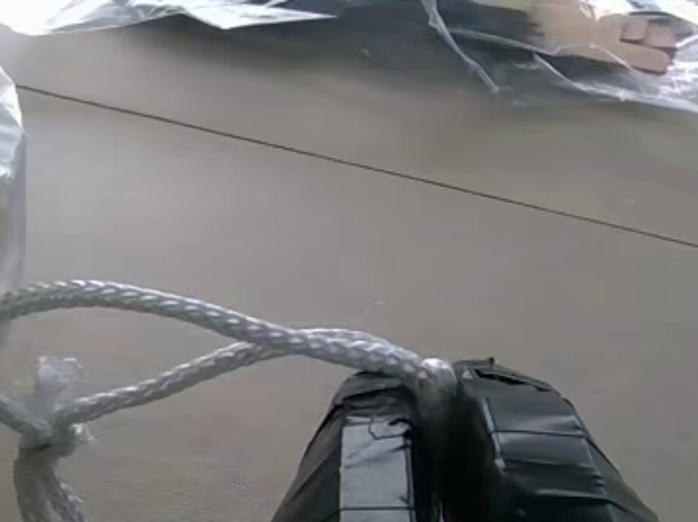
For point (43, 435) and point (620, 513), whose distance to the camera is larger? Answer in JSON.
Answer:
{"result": "point (43, 435)"}
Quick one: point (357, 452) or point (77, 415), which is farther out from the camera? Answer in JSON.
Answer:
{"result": "point (77, 415)"}
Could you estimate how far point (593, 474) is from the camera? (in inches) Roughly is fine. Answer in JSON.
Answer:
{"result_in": 3}
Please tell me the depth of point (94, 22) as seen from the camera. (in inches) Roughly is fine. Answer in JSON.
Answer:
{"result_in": 10}
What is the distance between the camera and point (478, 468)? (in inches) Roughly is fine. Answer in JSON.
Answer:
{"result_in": 3}
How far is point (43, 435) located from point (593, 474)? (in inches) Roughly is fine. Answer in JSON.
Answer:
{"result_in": 3}
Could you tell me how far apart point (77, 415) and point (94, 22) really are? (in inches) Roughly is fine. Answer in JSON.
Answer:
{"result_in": 8}
